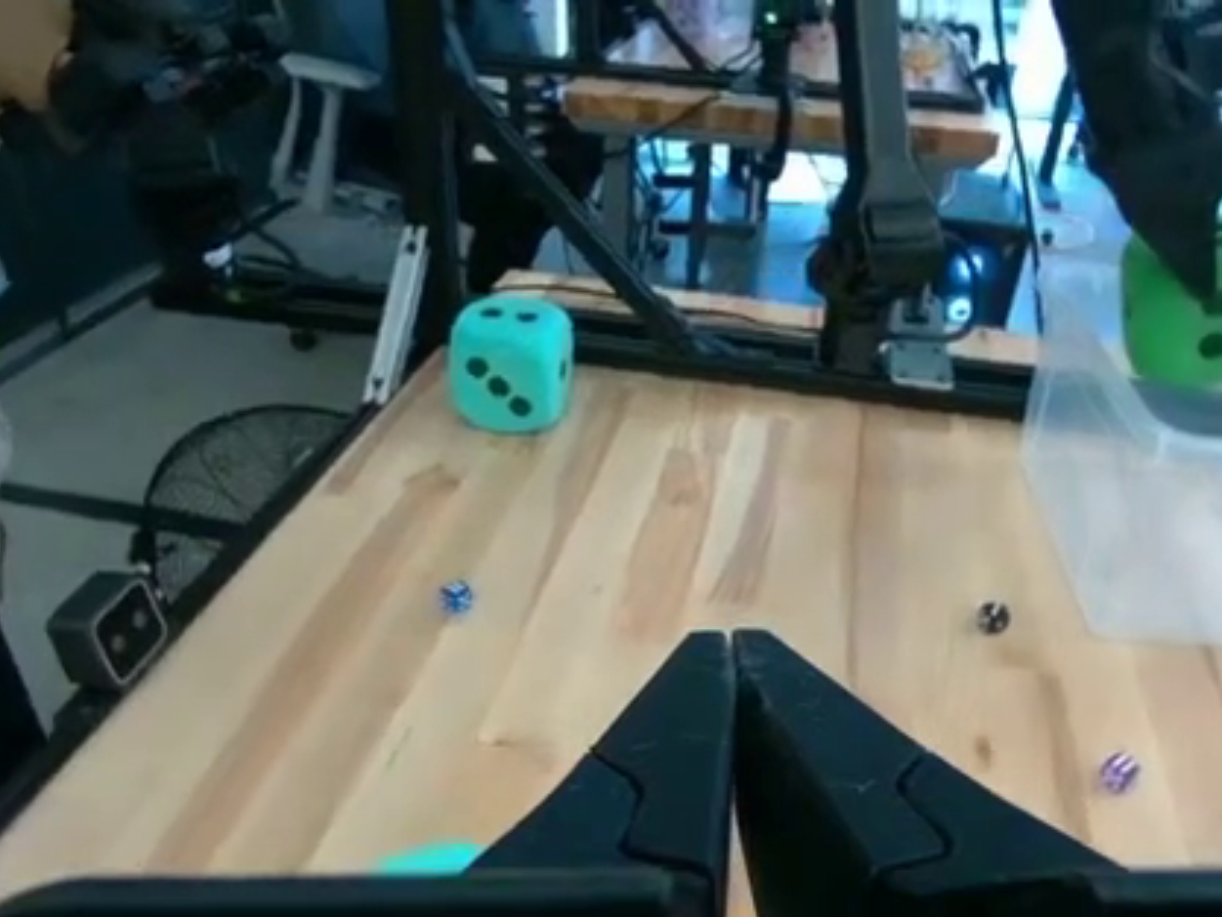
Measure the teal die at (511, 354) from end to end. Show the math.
Real span ≈ 10.2 cm
Edges: (511, 297), (511, 432)
Span in the image = 432 - 297 = 135 px
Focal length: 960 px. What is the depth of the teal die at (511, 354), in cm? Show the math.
Depth = focal length * real span / span in the image = 960 * 10.2 / 135 = 72.5 cm
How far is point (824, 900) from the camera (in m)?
0.072
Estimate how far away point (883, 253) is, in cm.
71.8
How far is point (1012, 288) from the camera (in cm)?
232.8
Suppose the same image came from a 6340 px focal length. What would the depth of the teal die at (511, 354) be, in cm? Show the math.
Depth = focal length * real span / span in the image = 6340 * 10.2 / 135 = 479.0 cm
